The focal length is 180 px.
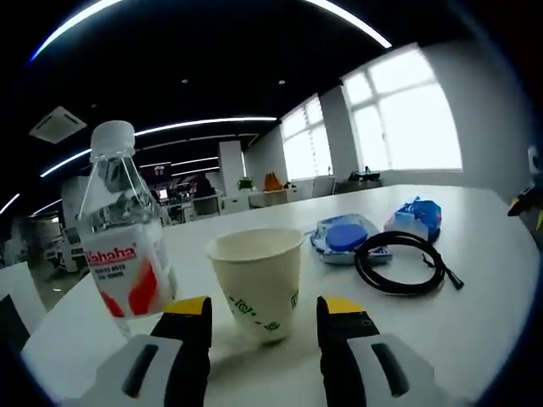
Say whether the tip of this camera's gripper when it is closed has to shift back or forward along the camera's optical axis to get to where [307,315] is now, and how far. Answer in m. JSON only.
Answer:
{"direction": "forward", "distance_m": 0.028}

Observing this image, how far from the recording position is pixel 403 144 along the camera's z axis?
1593 mm

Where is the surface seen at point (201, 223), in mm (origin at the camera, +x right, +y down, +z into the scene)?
(-319, 50, 810)

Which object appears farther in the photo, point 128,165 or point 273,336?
point 273,336

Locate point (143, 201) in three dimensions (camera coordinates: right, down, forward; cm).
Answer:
(-7.0, -0.6, 8.3)

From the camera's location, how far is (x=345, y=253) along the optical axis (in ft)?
0.748

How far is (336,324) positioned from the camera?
0.067m

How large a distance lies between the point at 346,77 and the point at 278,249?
10.152ft

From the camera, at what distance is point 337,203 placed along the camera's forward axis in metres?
0.789

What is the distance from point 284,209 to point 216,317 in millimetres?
695

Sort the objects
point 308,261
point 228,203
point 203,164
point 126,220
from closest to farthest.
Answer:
point 126,220
point 308,261
point 228,203
point 203,164

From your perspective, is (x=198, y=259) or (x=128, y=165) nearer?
(x=128, y=165)

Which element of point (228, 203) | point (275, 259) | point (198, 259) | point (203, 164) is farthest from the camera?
point (203, 164)

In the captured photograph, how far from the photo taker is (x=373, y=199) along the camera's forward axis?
74.8 cm

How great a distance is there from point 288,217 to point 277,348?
543 mm

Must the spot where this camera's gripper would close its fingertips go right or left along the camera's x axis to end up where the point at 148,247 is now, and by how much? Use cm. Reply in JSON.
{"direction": "left", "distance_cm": 6.0}

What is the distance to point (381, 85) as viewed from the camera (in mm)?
1565

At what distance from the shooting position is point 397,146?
1.681 meters

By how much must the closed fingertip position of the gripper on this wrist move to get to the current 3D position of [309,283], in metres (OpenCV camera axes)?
(0.053, 0.038, 0.085)

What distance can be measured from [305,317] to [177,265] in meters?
0.277

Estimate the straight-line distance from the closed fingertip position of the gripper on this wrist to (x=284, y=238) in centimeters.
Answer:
3.9

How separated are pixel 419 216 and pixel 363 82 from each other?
8.741 ft

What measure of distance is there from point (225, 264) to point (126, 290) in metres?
0.062

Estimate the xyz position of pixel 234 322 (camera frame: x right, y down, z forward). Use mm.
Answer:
(-35, 110, 154)

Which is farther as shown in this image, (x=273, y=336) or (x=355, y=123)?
(x=355, y=123)

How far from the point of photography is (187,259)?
35.5 cm

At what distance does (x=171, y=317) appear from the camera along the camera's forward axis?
2.94 inches
